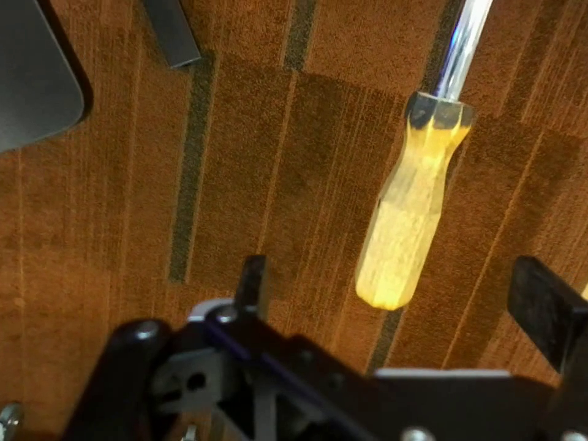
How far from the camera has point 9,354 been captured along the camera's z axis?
131.4 centimetres

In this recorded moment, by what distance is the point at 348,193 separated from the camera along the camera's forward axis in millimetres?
1129

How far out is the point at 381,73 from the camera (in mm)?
1018

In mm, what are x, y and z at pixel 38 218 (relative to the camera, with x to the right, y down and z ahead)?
(-645, -5, 1148)

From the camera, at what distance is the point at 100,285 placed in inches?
48.21

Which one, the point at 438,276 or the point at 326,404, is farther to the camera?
the point at 438,276

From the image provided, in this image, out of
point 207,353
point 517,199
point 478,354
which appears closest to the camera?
point 207,353

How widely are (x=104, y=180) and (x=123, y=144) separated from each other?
10.7cm

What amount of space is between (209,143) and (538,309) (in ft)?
3.286

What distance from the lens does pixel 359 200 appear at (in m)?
1.136

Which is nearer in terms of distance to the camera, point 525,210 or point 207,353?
point 207,353

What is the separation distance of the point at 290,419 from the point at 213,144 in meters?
1.019

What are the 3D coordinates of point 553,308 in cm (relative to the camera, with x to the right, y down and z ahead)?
(7.6, 2.6, 13.0)

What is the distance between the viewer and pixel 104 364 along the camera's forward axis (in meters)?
0.096

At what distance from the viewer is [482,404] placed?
0.087 metres

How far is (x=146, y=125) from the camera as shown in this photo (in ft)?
3.474

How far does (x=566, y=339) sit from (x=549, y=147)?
1118mm

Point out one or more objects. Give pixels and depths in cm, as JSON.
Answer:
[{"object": "handle", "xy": [410, 211], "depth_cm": 23.9}]
